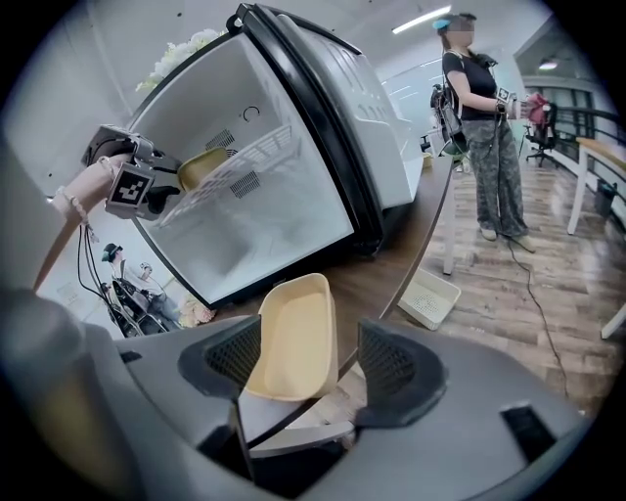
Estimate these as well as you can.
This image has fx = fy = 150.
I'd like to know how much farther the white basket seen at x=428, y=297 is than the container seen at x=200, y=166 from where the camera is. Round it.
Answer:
55 cm
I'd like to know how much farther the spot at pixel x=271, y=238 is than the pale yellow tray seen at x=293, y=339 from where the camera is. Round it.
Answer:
25 cm
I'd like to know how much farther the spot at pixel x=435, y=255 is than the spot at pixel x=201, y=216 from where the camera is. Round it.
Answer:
58 cm
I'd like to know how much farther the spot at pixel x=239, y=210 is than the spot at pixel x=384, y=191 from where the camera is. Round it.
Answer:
23 cm
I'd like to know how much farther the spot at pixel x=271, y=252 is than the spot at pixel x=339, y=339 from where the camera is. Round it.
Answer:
19 cm
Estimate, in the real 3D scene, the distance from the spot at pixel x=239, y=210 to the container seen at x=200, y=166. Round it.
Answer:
22 cm
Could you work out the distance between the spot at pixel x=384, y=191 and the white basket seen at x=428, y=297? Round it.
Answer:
94 cm
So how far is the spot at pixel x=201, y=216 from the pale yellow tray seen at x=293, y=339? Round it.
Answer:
44 cm
